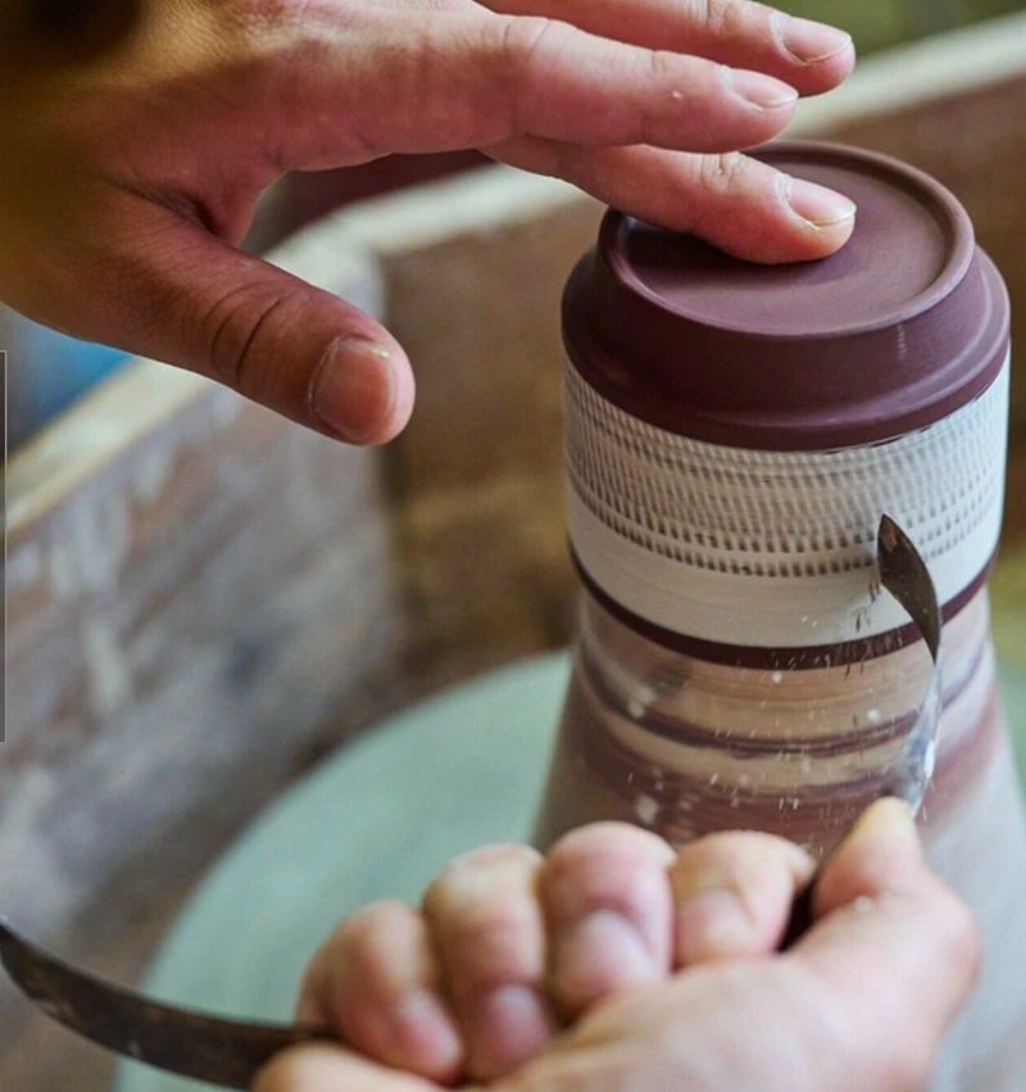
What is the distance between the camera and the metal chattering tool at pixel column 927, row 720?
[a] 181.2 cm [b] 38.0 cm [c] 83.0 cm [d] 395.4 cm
[b] 38.0 cm

